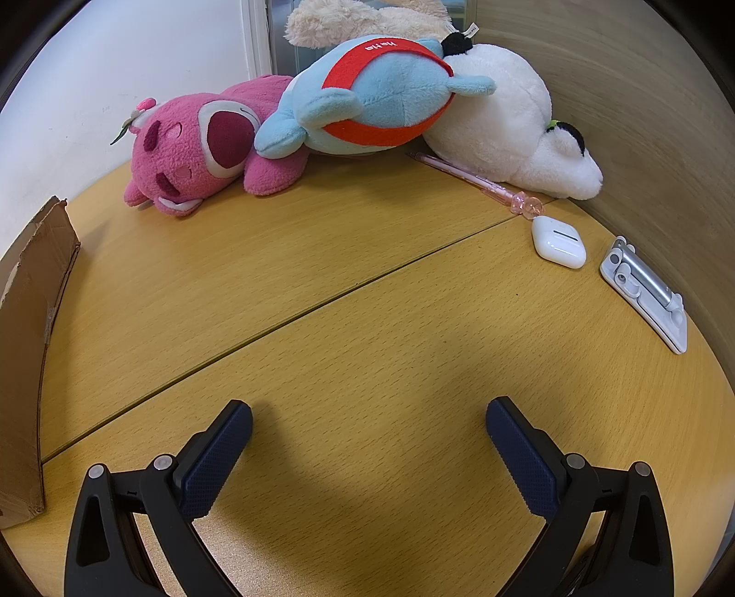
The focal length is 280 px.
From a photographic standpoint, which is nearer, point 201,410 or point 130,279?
point 201,410

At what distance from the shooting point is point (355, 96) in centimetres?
12.1

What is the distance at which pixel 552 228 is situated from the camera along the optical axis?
166mm

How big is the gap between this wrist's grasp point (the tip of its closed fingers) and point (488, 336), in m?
0.067

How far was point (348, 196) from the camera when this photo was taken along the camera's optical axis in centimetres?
21.5

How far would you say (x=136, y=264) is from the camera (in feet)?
0.584

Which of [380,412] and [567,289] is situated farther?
[567,289]

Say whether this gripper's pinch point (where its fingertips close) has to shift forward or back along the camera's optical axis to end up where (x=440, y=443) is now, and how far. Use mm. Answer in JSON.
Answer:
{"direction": "back", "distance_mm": 24}

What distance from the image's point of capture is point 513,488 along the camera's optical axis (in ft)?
0.297

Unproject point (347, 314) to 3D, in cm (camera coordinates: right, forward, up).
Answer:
(-1.0, 14.5, 0.2)

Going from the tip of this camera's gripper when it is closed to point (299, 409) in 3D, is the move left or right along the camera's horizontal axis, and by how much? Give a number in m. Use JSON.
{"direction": "left", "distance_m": 0.030}

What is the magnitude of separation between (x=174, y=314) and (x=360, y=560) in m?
0.164

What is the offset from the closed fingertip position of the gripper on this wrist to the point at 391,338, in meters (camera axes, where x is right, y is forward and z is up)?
(0.010, 0.006, 0.027)

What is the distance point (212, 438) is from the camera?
0.077 m

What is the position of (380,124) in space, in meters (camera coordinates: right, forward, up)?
(0.007, 0.144, 0.119)

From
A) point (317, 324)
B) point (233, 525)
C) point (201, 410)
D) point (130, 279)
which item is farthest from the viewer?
point (130, 279)

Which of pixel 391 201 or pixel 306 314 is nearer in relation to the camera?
pixel 306 314

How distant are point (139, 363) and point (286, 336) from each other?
0.315 ft

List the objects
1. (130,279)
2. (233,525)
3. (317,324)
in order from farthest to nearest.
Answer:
(130,279)
(317,324)
(233,525)

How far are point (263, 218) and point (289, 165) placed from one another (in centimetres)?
5.9

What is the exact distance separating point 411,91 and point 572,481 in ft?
0.650

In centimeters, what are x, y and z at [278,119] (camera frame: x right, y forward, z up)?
(-7.4, 18.2, 16.5)

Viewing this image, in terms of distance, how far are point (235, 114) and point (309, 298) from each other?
0.191 m

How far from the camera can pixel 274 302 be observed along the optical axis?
0.150 m

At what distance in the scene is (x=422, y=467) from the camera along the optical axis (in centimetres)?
10.0

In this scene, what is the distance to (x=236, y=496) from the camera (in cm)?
9.0

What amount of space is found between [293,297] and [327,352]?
4.1cm
